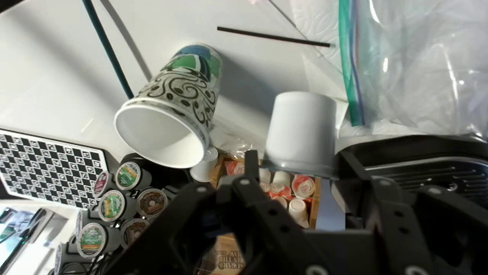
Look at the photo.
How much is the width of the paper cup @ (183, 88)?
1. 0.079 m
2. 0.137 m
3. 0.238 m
1
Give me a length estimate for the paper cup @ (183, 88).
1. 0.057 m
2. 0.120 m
2
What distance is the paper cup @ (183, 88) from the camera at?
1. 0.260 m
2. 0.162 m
1
